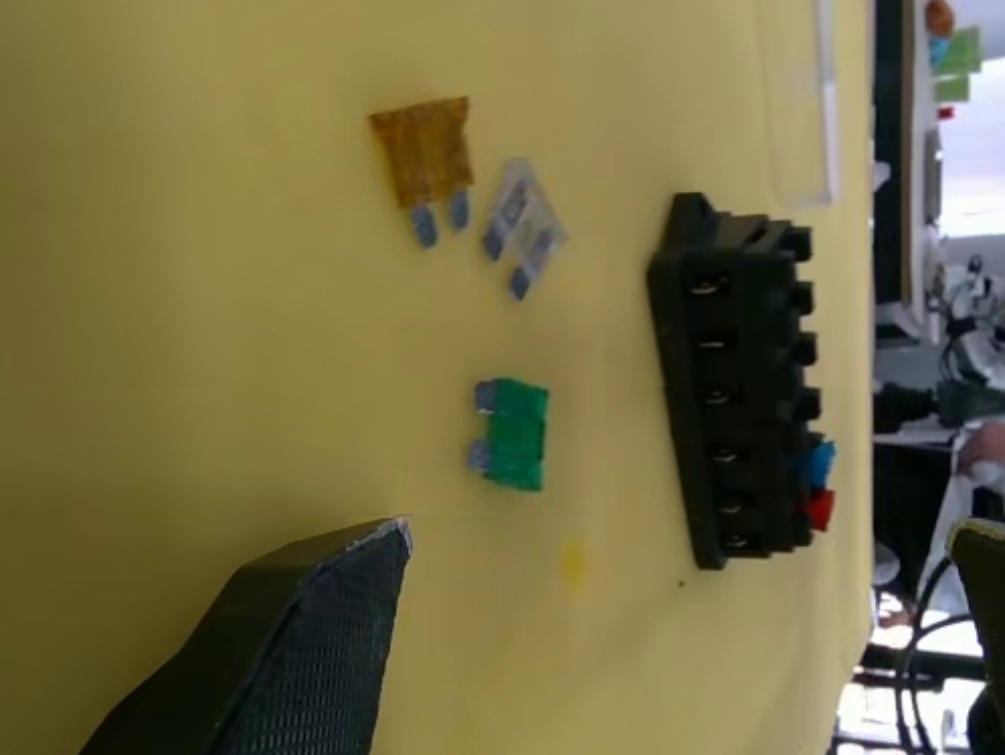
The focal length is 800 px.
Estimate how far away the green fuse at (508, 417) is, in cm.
13.7
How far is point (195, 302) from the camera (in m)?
0.077
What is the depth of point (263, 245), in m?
0.085
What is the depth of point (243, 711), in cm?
6.1
